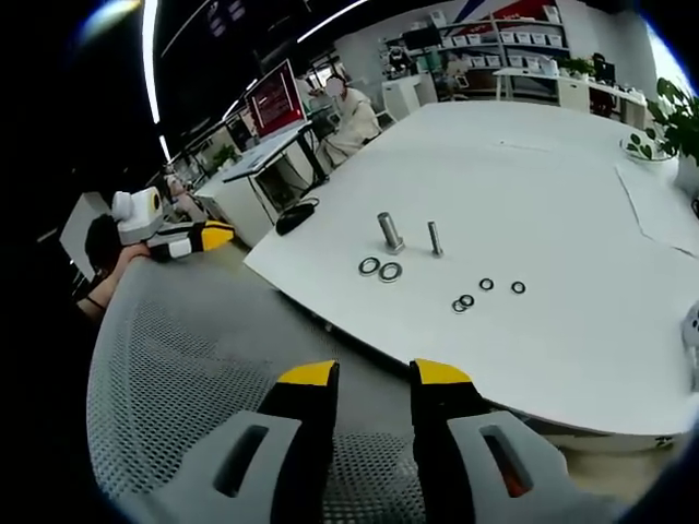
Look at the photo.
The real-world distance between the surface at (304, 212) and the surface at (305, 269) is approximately 19cm.
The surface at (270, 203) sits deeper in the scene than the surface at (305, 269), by 176cm.
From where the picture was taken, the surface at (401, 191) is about 48cm away.
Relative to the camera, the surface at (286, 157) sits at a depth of 225cm.
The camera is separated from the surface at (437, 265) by 32cm.
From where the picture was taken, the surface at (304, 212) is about 55cm away.
